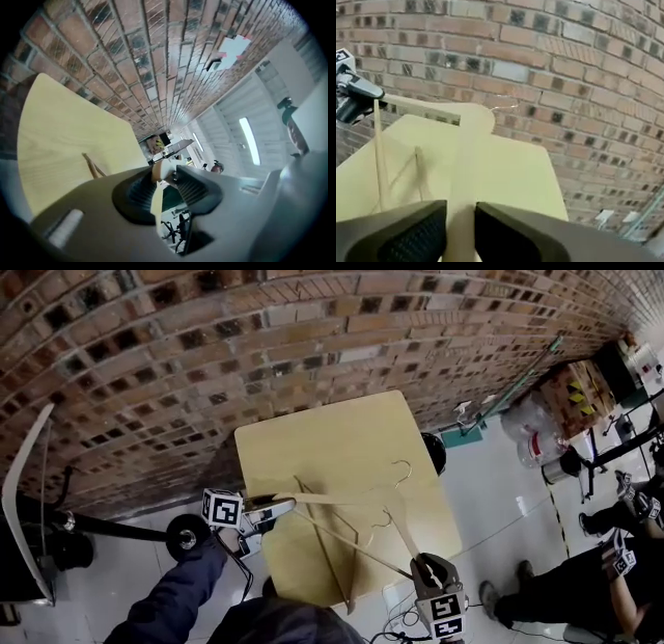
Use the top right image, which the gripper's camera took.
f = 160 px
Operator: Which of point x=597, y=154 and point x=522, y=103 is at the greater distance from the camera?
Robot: Comparing point x=522, y=103 and point x=597, y=154, the more distant object is point x=597, y=154.
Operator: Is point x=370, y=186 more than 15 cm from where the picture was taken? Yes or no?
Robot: yes
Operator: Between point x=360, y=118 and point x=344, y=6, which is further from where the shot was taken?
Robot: Checking point x=344, y=6 against point x=360, y=118, the farther from the camera turns out to be point x=344, y=6.
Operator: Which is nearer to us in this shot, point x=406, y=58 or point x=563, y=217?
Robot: Comparing point x=406, y=58 and point x=563, y=217, the smaller distance from the camera belongs to point x=563, y=217.
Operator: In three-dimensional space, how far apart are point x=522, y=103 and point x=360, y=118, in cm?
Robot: The real-world distance between point x=522, y=103 and point x=360, y=118 is approximately 51.1 cm.
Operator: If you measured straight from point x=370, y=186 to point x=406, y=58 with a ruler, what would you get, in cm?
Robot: As the crow flies, point x=370, y=186 to point x=406, y=58 is 47.4 cm.
